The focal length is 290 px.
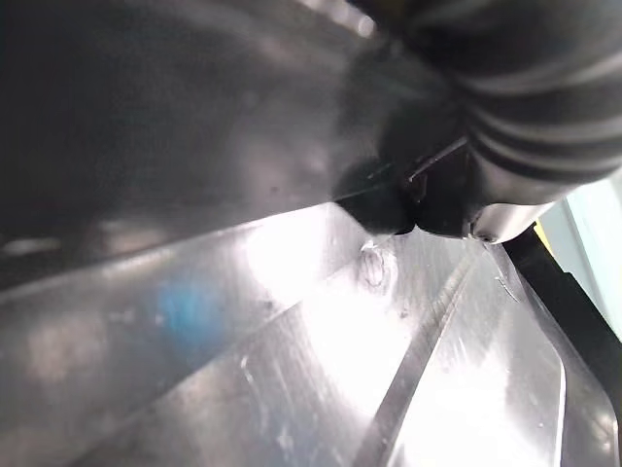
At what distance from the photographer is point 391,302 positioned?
0.289ft

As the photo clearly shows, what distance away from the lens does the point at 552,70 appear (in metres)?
0.039

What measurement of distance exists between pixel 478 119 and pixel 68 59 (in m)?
0.069

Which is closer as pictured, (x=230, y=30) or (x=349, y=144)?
(x=230, y=30)

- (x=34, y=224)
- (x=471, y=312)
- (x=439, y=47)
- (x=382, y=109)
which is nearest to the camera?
(x=34, y=224)

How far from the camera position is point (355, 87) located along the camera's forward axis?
0.212ft

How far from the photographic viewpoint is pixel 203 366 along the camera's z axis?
0.067 metres

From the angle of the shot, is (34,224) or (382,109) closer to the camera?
(34,224)

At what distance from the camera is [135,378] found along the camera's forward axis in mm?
59

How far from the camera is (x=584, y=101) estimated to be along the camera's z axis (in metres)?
0.034

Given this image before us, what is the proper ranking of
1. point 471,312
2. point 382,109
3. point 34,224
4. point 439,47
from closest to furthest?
1. point 34,224
2. point 439,47
3. point 382,109
4. point 471,312

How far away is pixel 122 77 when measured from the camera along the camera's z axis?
0.039 metres

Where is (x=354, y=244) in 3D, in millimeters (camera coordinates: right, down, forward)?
(8, 1, 68)

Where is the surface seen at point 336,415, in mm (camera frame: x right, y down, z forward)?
(4, 42, 70)

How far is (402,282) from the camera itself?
0.300 feet

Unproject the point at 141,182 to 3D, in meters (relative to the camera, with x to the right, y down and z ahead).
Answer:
(-0.022, -0.007, 0.036)

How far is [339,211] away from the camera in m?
0.072

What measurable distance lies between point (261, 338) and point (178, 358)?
0.018 m

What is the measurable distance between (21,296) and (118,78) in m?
0.029

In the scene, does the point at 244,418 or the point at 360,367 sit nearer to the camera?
the point at 244,418

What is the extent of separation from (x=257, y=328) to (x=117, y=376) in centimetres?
2.8

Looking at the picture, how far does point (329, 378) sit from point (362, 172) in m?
0.054
